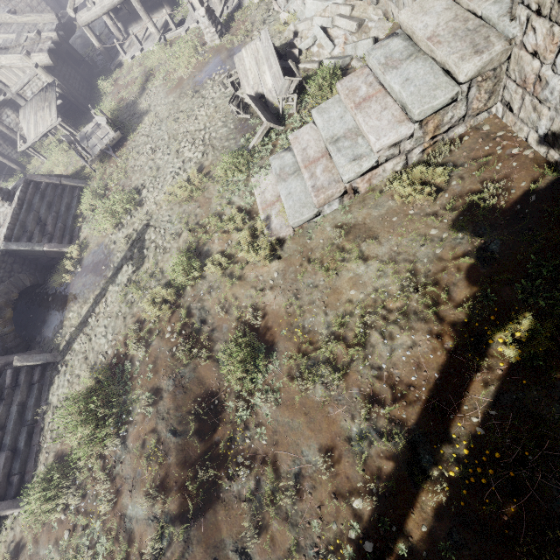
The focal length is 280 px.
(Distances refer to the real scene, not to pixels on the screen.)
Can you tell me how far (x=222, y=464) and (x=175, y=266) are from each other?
4.73m

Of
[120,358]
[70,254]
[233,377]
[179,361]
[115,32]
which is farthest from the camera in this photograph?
[115,32]

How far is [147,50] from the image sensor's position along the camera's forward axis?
47.3 feet

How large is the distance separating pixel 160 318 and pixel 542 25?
348 inches

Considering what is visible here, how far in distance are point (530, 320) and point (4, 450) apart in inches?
473

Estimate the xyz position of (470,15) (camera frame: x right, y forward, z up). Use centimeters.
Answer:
(319, 469, 443)

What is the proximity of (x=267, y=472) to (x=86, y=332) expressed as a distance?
273 inches

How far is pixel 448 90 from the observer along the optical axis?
15.3 feet

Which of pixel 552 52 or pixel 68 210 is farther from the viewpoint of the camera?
pixel 68 210

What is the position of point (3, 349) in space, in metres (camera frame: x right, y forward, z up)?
(-8.85, 8.95, -2.22)

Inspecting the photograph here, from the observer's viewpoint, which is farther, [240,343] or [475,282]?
[240,343]

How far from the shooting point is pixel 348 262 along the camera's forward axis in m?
5.89

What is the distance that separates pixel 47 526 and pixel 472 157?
12.1 m

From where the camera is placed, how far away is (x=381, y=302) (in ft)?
17.4

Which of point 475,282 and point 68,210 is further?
point 68,210

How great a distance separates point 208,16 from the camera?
11.8m

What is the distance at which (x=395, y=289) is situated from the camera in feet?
17.1

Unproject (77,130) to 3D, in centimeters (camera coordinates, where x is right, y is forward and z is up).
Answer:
(-1123, 1552, 827)

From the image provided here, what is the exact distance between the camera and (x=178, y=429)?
6.15m

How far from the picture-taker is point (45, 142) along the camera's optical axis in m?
17.5

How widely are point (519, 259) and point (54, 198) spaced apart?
15704 mm

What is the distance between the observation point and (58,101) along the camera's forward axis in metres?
14.9

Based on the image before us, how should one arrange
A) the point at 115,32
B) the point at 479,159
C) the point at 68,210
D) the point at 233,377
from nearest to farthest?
the point at 479,159, the point at 233,377, the point at 68,210, the point at 115,32
